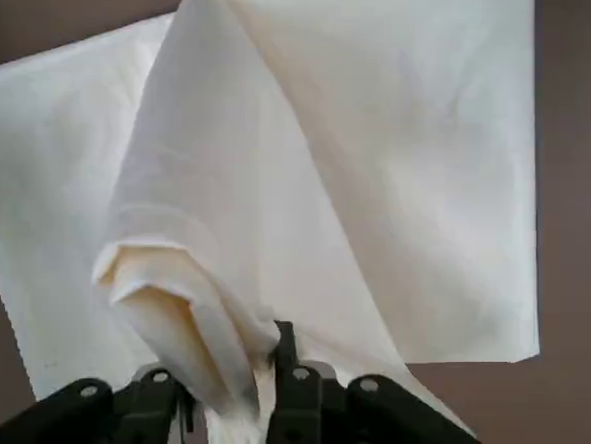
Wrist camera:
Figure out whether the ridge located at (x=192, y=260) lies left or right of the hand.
Left
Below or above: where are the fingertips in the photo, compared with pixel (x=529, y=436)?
Above
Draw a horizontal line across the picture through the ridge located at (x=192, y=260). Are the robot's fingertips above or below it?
Below
